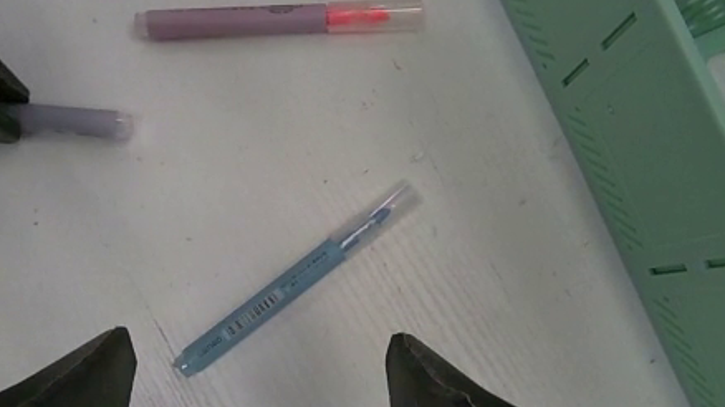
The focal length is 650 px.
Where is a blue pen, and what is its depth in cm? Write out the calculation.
Location: (363, 227)
Edge pixels: (179, 370), (413, 190)
Span in pixels = sqrt((413 - 179)^2 + (370 - 190)^2) = 295 px
Real span: about 12.1 cm
Distance from the camera = focal length * real span / span in pixels = 650 * 12.1 / 295 = 26.7 cm
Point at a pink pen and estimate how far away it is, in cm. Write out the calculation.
Location: (345, 15)
Edge pixels: (134, 25), (422, 14)
Span in pixels = sqrt((422 - 134)^2 + (25 - 14)^2) = 288 px
Real span: about 12.3 cm
Distance from the camera = focal length * real span / span in pixels = 650 * 12.3 / 288 = 27.8 cm
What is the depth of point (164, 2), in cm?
28.0
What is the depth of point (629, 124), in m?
0.22
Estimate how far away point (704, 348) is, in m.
0.23
